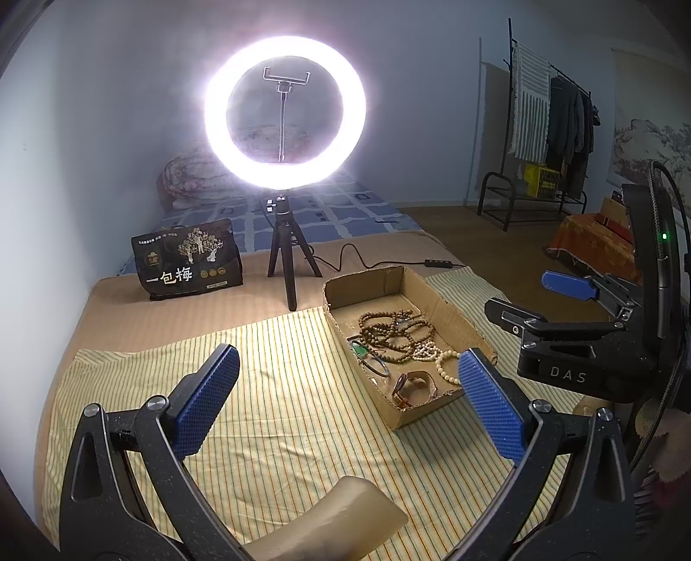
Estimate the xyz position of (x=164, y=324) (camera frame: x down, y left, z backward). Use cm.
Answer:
(10.0, 35.2, -42.1)

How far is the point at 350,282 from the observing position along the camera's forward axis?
463mm

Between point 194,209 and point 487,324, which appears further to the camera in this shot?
point 194,209

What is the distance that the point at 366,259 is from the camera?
0.637m

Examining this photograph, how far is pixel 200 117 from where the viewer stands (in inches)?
42.88

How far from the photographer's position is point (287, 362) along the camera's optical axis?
377 millimetres

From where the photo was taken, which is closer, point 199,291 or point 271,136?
point 199,291

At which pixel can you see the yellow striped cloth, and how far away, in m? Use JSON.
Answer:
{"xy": [276, 388], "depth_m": 0.332}

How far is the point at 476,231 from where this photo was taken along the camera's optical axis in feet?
5.372

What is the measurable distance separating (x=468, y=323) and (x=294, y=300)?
30.8 cm

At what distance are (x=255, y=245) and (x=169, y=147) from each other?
0.908 meters

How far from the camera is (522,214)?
1.971 m

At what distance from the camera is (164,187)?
949 mm

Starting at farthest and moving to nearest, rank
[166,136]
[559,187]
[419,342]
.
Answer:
[559,187] → [166,136] → [419,342]

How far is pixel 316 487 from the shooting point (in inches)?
8.56

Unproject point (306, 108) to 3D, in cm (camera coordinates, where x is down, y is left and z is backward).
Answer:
(-100.2, 24.3, -139.4)

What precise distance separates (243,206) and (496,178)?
2.001 m

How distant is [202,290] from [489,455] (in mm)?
583
